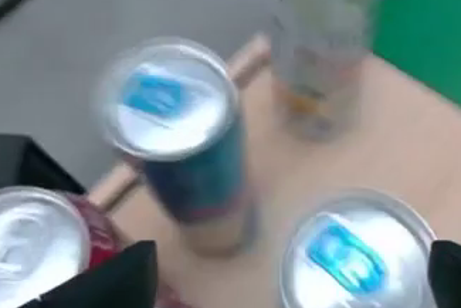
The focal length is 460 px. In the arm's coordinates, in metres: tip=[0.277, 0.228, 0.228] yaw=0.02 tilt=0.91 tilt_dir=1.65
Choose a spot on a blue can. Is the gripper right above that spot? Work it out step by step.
Blue can: pixel (358, 278)
Where the gripper would land: (295, 304)
Error right in the picture ~ 0.019 m
Error up in the picture ~ 0.007 m
Picture right, in the arm's axes = (cos(yaw), sin(yaw)) = (cos(0.02), sin(0.02)) = (1.000, 0.020)
Picture up, in the arm's axes = (-sin(yaw), cos(yaw)) = (-0.020, 1.000)
Move = error right * picture right + error up * picture up = 0.019 * (1.000, 0.020) + 0.007 * (-0.020, 1.000) = (0.019, 0.007) m
Target = tip + move = (0.277, 0.228) + (0.019, 0.007) = (0.296, 0.235) m
Length of the move = sqrt(0.019**2 + 0.007**2) = 0.02025 m
Lined up (within 0.02 m)? 0.02025 >= 0.02, so no
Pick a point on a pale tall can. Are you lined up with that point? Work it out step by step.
Pale tall can: pixel (318, 22)
Where the gripper would land: (295, 304)
Error right in the picture ~ 0.017 m
Error up in the picture ~ 0.128 m
Picture right, in the arm's axes = (cos(yaw), sin(yaw)) = (cos(0.02), sin(0.02)) = (1.000, 0.020)
Picture up, in the arm's axes = (-sin(yaw), cos(yaw)) = (-0.020, 1.000)
Move = error right * picture right + error up * picture up = 0.017 * (1.000, 0.020) + 0.128 * (-0.020, 1.000) = (0.014, 0.128) m
Target = tip + move = (0.277, 0.228) + (0.014, 0.128) = (0.291, 0.356) m
Length of the move = sqrt(0.014**2 + 0.128**2) = 0.129 m
Lined up (within 0.02 m)? 0.129 >= 0.02, so no
